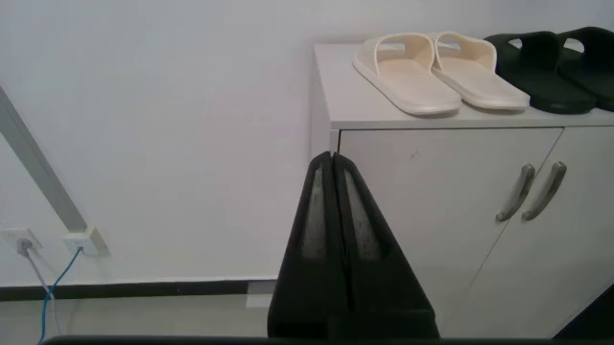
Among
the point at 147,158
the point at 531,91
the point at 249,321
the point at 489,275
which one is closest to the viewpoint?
the point at 531,91

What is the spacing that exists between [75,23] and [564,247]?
0.95 metres

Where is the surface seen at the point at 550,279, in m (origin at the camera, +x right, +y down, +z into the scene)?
(0.476, 0.197, 0.590)

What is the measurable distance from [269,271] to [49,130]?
68.9 cm

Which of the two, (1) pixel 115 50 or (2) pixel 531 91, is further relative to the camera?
(1) pixel 115 50

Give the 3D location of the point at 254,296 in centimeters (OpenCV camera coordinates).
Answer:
(-16.4, 40.3, 105.2)

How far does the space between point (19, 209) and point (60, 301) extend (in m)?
0.40

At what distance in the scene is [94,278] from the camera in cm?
98.8

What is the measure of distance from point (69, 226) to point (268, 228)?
1.711 feet

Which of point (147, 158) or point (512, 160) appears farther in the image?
point (147, 158)

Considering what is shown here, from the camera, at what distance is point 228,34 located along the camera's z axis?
1.910ft

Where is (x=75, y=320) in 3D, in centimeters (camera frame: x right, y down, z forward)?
(-72.3, 45.6, 98.3)

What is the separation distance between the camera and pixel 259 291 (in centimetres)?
105.8

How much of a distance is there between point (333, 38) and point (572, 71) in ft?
1.25

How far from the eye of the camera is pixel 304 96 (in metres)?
0.66

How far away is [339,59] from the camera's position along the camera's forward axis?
0.51 meters

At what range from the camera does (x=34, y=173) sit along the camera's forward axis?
0.72 m

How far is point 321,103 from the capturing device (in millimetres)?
431

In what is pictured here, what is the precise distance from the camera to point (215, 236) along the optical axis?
89.8cm

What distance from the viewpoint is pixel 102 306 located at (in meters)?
1.01

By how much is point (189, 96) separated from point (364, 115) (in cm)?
43.3

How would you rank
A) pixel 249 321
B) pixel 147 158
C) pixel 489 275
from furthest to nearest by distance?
pixel 249 321 → pixel 147 158 → pixel 489 275
